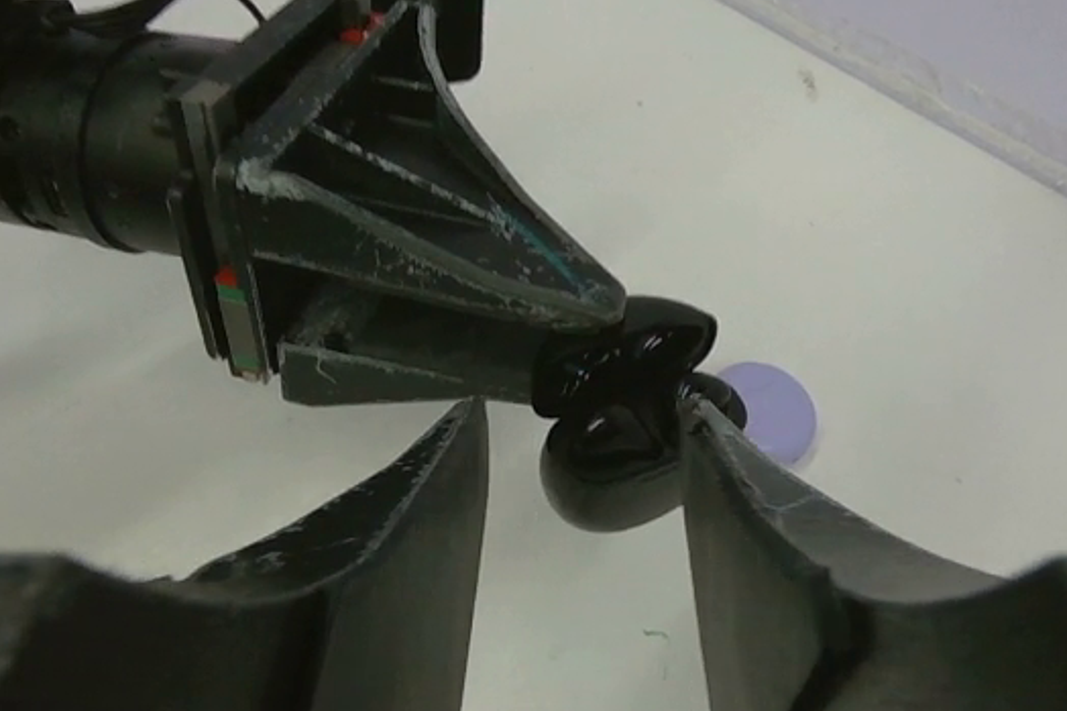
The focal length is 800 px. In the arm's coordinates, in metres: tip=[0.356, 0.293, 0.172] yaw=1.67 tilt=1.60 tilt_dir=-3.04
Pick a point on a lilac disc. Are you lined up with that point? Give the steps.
Lilac disc: pixel (782, 412)
Spot straight below the gripper: (566, 484)
Offset right in the image: about 0.104 m
Offset up in the image: about 0.103 m
Image right, in the arm's axes = (cos(yaw), sin(yaw)) = (cos(1.67), sin(1.67)) = (-0.099, 0.995)
Image up, in the arm's axes = (-sin(yaw), cos(yaw)) = (-0.995, -0.099)
Move = offset right * image right + offset up * image up = 0.104 * (-0.099, 0.995) + 0.103 * (-0.995, -0.099) = (-0.113, 0.093) m
New position = tip + move = (0.356, 0.293) + (-0.113, 0.093) = (0.243, 0.386) m
Length of the move = sqrt((-0.113)^2 + 0.093^2) = 0.146 m
Lined up (within 0.02 m)? 0.146 >= 0.02, so no
